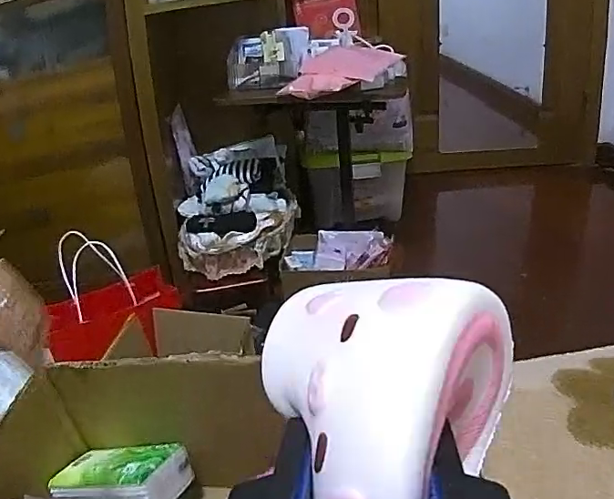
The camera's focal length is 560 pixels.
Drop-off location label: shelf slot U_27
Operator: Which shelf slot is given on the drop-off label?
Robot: Shelf slot U_27
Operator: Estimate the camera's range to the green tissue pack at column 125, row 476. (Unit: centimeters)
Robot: 27.3
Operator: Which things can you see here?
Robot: There is a white and pink rounded object in the gripper, cardboard boxes, a green and white pack, a red bag with white handles, a basket full of cloth items, a clear plastic bin and a small table with things on it.
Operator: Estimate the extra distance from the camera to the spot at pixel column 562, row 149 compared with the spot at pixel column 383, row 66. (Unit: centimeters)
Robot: 90.9
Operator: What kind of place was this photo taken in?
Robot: It is a cluttered room indoors with a dark, shiny reddish-brown floor and wooden cabinets or doors.
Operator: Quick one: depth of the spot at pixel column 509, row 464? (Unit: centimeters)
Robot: 31.6
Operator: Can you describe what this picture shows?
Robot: A gripper holds a white and pink object near an open cardboard box with a green and white pack inside, with a red bag, a full basket and a cluttered small table behind.
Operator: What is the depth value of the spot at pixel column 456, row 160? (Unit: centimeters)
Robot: 194.2
